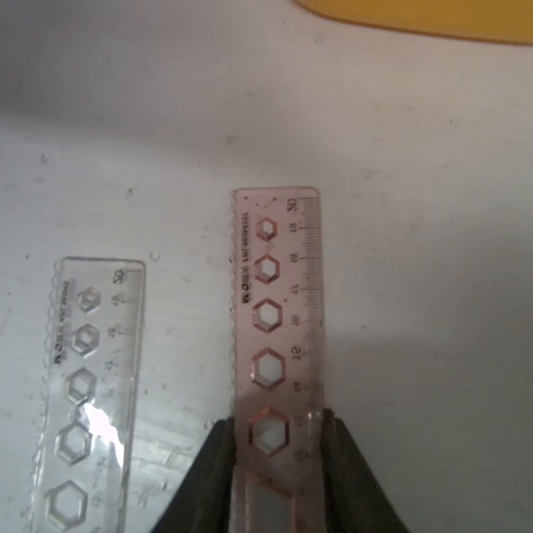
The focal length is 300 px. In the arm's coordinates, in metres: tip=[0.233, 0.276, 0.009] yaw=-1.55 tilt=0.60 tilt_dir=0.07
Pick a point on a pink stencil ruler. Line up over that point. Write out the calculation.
Pink stencil ruler: at (276, 300)
Spot straight below the gripper: (275, 434)
Error right in the picture: about 0.000 m
Error up in the picture: about 0.040 m
Picture right, in the arm's axes = (cos(yaw), sin(yaw)) = (cos(-1.55), sin(-1.55)) = (0.021, -1.000)
Picture up, in the arm's axes = (-sin(yaw), cos(yaw)) = (1.000, 0.021)
Move = error right * picture right + error up * picture up = 0.000 * (0.021, -1.000) + 0.040 * (1.000, 0.021) = (0.040, 0.001) m
Target = tip + move = (0.233, 0.276) + (0.040, 0.001) = (0.273, 0.277) m
Distance to move = sqrt(0.040^2 + 0.001^2) = 0.040 m
Lined up to begin with (within 0.02 m)? 0.040 >= 0.02, so no
